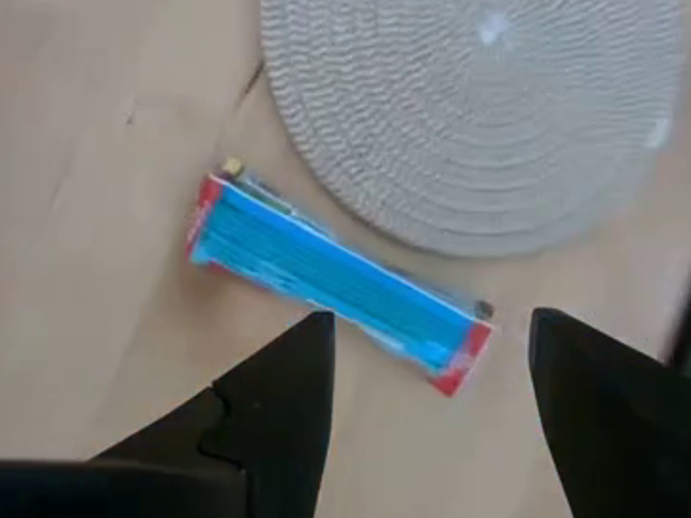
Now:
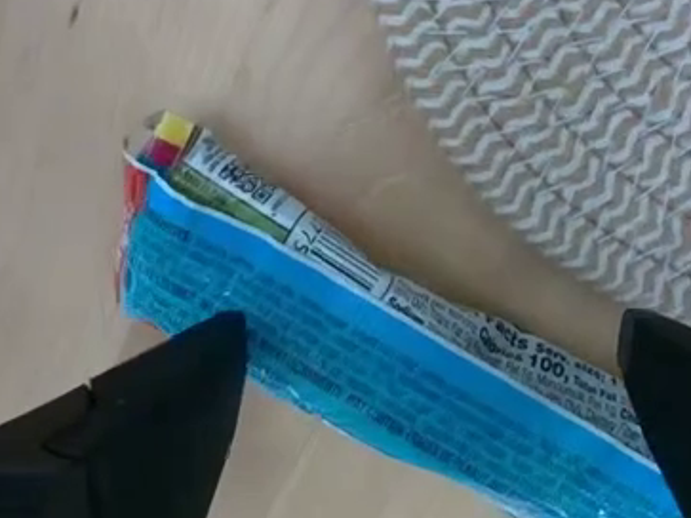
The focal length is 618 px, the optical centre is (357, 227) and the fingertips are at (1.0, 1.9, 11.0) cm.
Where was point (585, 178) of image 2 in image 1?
[371, 178]
